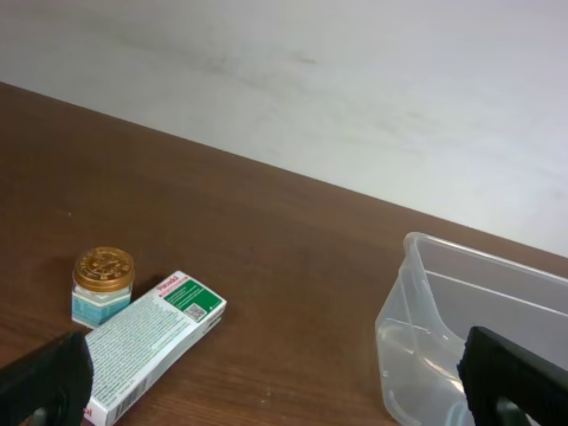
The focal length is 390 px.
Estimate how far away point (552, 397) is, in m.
0.065
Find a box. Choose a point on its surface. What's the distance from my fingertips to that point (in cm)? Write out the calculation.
Where the fingertips would meet: pixel (276, 350), depth: about 9.5 cm
Box: pixel (143, 339), depth: about 25.2 cm
Forward = object depth - fingertip depth = 25.2 - 9.5 = 15.7 cm
Right of the fingertips: about -8.9 cm
Down from the fingertips: about 4.8 cm
Total distance = sqrt(forward^2 + right^2 + down^2) = sqrt(15.7^2 + (-8.9)^2 + 4.8^2) = 18.7 cm
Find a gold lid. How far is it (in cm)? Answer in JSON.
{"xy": [104, 266], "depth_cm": 26.6}
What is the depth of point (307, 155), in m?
0.629
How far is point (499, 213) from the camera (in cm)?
63.9
